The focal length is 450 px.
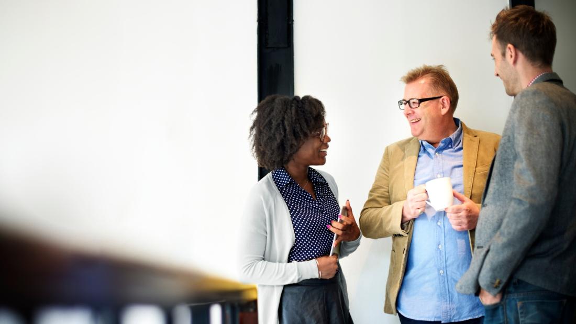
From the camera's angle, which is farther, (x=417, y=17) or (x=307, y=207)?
(x=417, y=17)

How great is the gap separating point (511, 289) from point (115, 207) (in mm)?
1946

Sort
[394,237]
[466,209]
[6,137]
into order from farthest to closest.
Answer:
[6,137] → [394,237] → [466,209]

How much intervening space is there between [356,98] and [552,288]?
1.49 meters

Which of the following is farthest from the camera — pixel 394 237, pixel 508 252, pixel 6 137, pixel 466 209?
pixel 6 137

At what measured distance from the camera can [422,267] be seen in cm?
191

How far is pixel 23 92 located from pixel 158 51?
0.76 metres

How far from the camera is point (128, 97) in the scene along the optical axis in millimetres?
2512

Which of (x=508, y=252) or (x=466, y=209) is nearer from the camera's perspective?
(x=508, y=252)

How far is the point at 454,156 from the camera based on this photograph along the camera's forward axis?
2.00 m

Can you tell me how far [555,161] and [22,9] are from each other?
2.68 metres

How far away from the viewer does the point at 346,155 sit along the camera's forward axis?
2.50 m

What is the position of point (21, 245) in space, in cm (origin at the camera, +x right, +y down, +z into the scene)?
(-139, 44, 236)

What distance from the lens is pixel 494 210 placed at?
1336 millimetres

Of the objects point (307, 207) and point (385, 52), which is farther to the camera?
point (385, 52)

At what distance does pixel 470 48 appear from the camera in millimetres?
2621

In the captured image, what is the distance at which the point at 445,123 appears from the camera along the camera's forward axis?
6.75 ft

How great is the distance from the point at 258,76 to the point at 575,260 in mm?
1730

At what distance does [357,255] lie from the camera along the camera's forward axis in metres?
2.45

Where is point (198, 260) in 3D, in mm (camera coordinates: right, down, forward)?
(-485, 535, 2451)

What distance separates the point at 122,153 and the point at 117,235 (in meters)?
0.45

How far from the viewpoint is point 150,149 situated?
2.49 m

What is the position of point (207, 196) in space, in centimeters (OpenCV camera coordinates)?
(-44, 19, 247)
